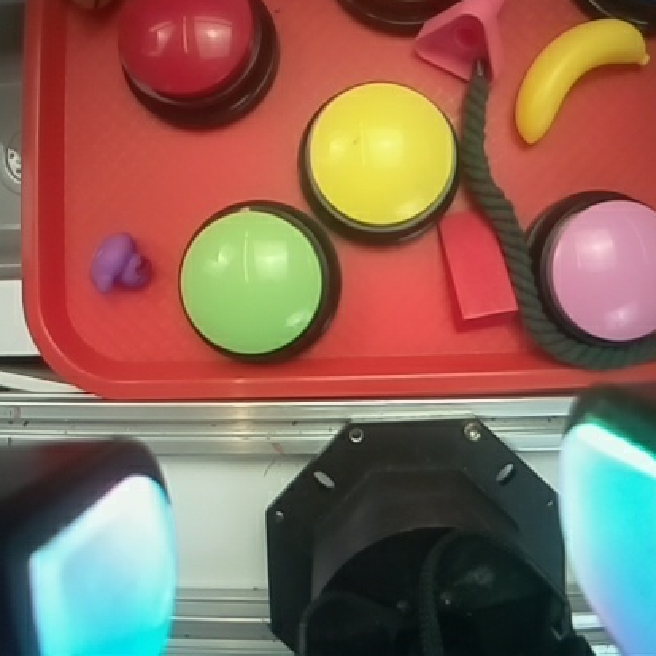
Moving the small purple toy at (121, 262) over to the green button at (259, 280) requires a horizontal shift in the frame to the right.
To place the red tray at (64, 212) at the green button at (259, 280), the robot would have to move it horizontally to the right in the image.
